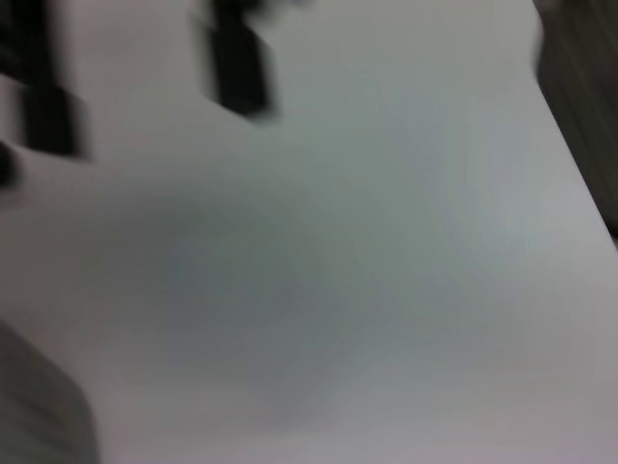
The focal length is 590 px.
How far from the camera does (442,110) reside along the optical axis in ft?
1.303

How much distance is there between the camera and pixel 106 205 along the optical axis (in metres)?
0.376

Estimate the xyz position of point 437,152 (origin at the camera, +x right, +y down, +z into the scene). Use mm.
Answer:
(88, -55, 383)

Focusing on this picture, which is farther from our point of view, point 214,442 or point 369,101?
point 369,101

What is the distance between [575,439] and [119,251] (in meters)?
0.276

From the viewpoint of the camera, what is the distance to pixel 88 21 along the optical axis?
442mm

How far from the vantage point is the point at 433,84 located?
40.6cm

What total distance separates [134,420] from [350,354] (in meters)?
0.122

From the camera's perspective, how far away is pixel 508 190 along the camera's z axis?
14.55 inches

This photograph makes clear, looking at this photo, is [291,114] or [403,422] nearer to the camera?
[403,422]

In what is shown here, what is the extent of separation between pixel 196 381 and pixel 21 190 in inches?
6.85

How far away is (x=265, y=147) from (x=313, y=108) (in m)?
0.044

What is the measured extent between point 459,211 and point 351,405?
5.37 inches

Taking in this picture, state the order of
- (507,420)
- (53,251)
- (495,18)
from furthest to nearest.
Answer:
(495,18)
(53,251)
(507,420)

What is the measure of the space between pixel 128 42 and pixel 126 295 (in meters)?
0.196

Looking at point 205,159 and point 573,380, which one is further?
point 205,159

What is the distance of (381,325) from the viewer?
0.335 metres

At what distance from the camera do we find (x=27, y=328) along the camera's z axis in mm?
343

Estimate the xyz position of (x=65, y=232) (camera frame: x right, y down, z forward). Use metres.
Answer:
(-0.148, -0.002, 0.369)

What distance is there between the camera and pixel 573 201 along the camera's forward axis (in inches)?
14.37

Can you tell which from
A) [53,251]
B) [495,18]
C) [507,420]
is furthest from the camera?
[495,18]

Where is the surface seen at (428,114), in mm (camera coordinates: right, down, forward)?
(84, -82, 396)

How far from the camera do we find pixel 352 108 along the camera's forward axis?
0.400 metres
